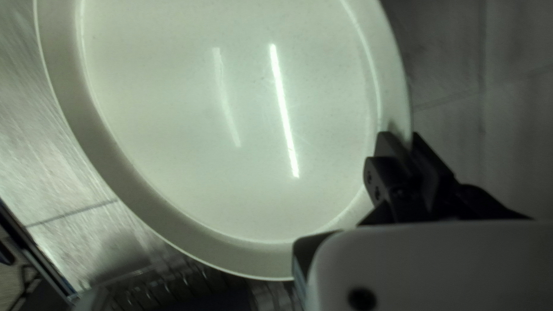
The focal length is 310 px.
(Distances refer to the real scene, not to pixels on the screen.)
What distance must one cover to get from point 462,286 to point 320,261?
0.103 ft

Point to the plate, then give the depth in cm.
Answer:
(231, 190), 23.5 cm

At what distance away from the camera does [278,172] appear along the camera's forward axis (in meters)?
0.210

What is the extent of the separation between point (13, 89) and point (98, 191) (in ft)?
0.461

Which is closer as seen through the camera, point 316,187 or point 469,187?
point 469,187

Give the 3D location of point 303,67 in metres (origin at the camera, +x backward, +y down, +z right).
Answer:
(-0.169, -0.048, 0.016)

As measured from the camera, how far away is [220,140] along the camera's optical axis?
0.220 metres

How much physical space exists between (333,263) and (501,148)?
483 millimetres

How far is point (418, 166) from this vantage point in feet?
0.430

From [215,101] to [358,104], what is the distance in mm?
94

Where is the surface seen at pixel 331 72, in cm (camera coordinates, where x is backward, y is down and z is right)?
(-16.3, -4.4, 3.0)

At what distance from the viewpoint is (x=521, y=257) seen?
7.4 centimetres

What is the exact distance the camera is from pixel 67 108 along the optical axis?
0.737 ft

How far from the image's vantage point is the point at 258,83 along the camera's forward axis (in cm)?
18.7

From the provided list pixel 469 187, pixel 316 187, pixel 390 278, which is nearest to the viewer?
pixel 390 278

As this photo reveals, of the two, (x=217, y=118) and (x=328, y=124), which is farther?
(x=217, y=118)

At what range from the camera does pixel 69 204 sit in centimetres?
38.9

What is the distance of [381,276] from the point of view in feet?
0.235
